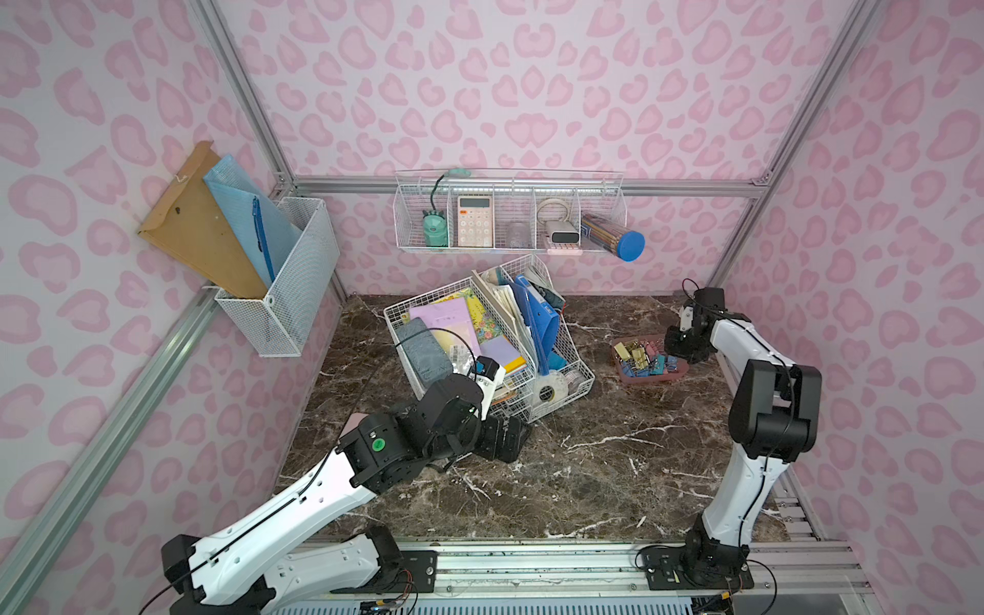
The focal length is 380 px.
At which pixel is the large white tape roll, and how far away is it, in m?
(559, 384), 0.949 m
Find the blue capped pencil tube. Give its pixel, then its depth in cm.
(629, 245), 84.7 cm
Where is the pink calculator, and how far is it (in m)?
(474, 213), 0.963 m
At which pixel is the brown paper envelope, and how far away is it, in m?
(205, 237), 0.698 m
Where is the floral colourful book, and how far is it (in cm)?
(484, 326), 88.1 cm
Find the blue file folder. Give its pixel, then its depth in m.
(541, 320), 0.895 m
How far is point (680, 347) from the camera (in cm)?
90.5
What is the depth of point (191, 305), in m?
0.679
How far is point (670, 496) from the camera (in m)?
0.840
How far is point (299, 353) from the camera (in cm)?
80.8
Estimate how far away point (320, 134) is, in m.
0.883
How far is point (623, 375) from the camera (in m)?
1.008
